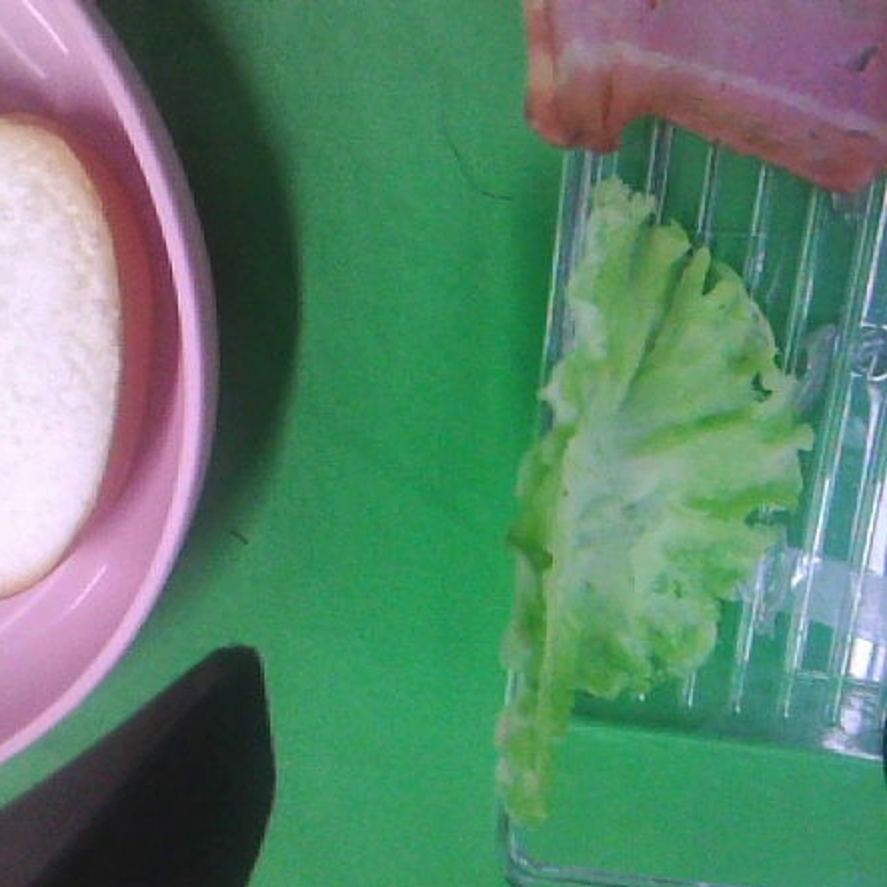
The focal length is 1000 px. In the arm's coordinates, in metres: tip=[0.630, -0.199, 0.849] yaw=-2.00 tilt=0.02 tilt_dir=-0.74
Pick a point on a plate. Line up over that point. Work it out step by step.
Plate: at (9, 665)
Spot straight below the gripper: (555, 611)
Gap right in the picture ≈ -0.115 m
Gap up in the picture ≈ -0.051 m
Picture right, in the arm's axes = (cos(yaw), sin(yaw)) = (cos(-2.00), sin(-2.00)) = (-0.416, -0.909)
Picture up, in the arm's axes = (-sin(yaw), cos(yaw)) = (0.909, -0.416)
Move = gap right × picture right + gap up × picture up = -0.115 × (-0.416, -0.909) + (-0.051) × (0.909, -0.416) = (0.001, 0.126) m
New position = tip + move = (0.630, -0.199) + (0.001, 0.126) = (0.631, -0.073) m
Distance to move = √(0.001² + 0.126²) = 0.126 m
Lined up before moving (within 0.02 m)? 0.126 ≥ 0.02, so no
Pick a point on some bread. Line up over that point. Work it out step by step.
Bread: at (23, 279)
Spot straight below the gripper: (555, 611)
Gap right in the picture ≈ -0.096 m
Gap up in the picture ≈ 0.034 m
Picture right, in the arm's axes = (cos(yaw), sin(yaw)) = (cos(-2.00), sin(-2.00)) = (-0.416, -0.909)
Picture up, in the arm's axes = (-sin(yaw), cos(yaw)) = (0.909, -0.416)
Move = gap right × picture right + gap up × picture up = -0.096 × (-0.416, -0.909) + 0.034 × (0.909, -0.416) = (0.071, 0.073) m
New position = tip + move = (0.630, -0.199) + (0.071, 0.073) = (0.701, -0.126) m
Distance to move = √(0.071² + 0.073²) = 0.102 m
Lined up before moving (within 0.02 m)? 0.102 ≥ 0.02, so no
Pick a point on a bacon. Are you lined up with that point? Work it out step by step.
Bacon: at (819, 89)
Spot straight below the gripper: (555, 611)
Gap right in the picture ≈ 0.051 m
Gap up in the picture ≈ 0.069 m
Picture right, in the arm's axes = (cos(yaw), sin(yaw)) = (cos(-2.00), sin(-2.00)) = (-0.416, -0.909)
Picture up, in the arm's axes = (-sin(yaw), cos(yaw)) = (0.909, -0.416)
Move = gap right × picture right + gap up × picture up = 0.051 × (-0.416, -0.909) + 0.069 × (0.909, -0.416) = (0.042, -0.075) m
New position = tip + move = (0.630, -0.199) + (0.042, -0.075) = (0.672, -0.274) m
Distance to move = √(0.042² + (-0.075)²) = 0.086 m
Lined up (within 0.02 m)? 0.086 ≥ 0.02, so no
